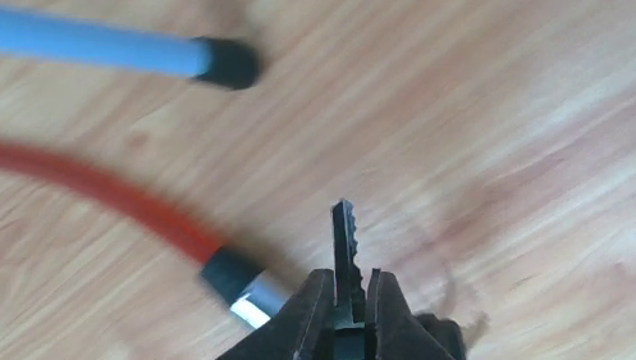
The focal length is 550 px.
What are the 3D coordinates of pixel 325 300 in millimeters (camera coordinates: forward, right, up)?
(116, 2, -26)

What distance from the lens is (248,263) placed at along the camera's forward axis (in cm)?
24.0

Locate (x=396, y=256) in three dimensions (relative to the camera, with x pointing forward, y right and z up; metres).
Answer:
(0.234, 0.034, -0.033)

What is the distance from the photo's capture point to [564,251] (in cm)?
21.3

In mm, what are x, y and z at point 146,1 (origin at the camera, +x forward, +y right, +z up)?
(244, -72, 75)

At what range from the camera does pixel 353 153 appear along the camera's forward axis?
0.230m

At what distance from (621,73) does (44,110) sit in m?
0.250

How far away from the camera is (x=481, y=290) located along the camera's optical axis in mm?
226

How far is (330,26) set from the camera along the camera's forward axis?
223 mm

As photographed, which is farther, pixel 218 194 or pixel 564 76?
pixel 218 194

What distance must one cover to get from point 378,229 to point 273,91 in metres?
0.073

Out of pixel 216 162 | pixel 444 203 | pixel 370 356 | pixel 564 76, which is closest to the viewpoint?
pixel 370 356

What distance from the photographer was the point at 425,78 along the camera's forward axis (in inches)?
8.50

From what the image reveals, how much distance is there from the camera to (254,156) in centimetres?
24.4

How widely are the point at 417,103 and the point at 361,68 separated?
0.087ft

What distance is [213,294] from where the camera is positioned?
24.2cm

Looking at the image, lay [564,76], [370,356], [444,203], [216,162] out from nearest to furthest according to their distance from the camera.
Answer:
1. [370,356]
2. [564,76]
3. [444,203]
4. [216,162]

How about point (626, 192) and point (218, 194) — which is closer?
point (626, 192)

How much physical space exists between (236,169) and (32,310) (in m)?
0.145

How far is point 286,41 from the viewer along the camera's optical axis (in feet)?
0.753

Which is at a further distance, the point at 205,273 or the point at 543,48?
the point at 205,273

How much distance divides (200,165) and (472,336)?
142 millimetres

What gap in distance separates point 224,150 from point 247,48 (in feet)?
0.154
